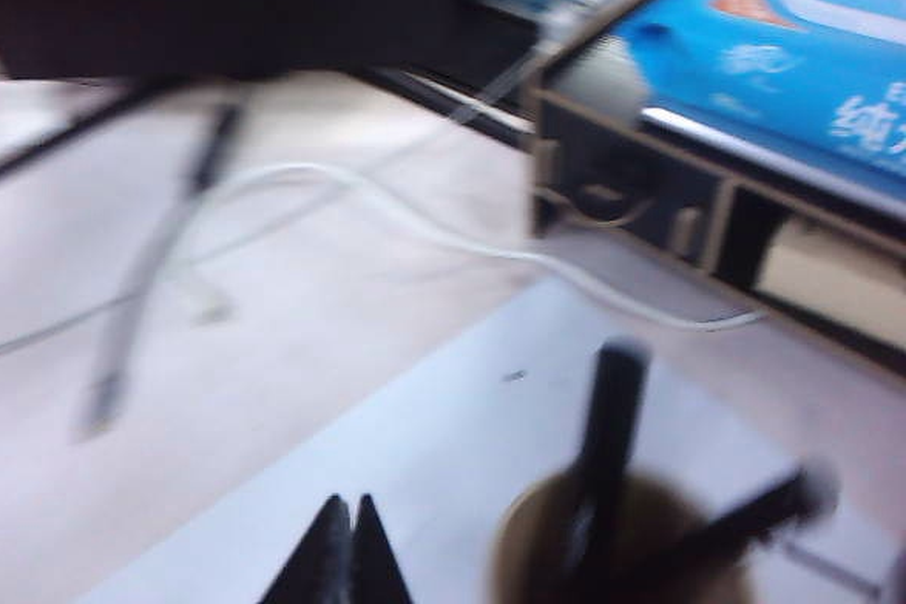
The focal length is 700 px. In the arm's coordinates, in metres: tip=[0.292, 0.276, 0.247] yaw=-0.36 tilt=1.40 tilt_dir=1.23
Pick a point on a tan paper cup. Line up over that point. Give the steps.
Tan paper cup: pixel (621, 555)
Going straight down, the gripper lands: below the image
Offset right in the image ≈ 0.060 m
Offset up in the image ≈ 0.060 m
Image right, in the arm's axes = (cos(yaw), sin(yaw)) = (cos(-0.36), sin(-0.36)) = (0.936, -0.352)
Image up, in the arm's axes = (-sin(yaw), cos(yaw)) = (0.352, 0.936)
Move = offset right · image right + offset up · image up = 0.060 · (0.936, -0.352) + 0.060 · (0.352, 0.936) = (0.077, 0.035) m
Goal = tip + move = (0.292, 0.276) + (0.077, 0.035) = (0.369, 0.311) m
Length of the move = √(0.077² + 0.035²) = 0.085 m
Lined up before moving (within 0.02 m)? 0.085 ≥ 0.02, so no
